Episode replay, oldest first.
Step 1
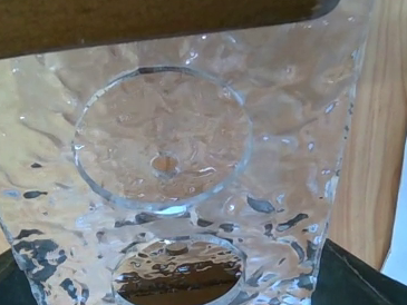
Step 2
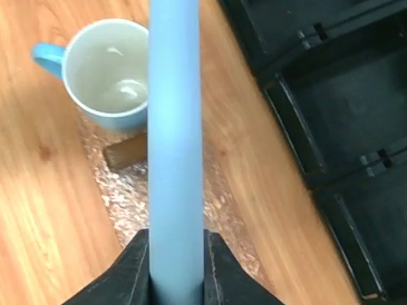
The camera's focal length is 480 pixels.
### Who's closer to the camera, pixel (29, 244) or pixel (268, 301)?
pixel (268, 301)

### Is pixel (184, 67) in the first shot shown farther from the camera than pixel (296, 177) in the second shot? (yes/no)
No.

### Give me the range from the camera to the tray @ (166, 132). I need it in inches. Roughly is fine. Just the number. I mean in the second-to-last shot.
3

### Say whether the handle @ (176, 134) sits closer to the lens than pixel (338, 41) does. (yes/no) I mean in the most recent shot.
Yes.

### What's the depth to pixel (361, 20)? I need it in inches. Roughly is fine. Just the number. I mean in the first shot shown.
3

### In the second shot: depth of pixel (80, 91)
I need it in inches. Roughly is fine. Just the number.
16

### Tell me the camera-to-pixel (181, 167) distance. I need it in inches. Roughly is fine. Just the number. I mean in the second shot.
4

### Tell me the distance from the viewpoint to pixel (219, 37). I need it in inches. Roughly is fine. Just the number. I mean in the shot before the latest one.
3

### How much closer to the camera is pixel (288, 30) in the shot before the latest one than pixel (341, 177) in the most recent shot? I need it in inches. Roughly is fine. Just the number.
13

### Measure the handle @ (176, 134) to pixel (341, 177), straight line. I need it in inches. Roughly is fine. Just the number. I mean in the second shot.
13

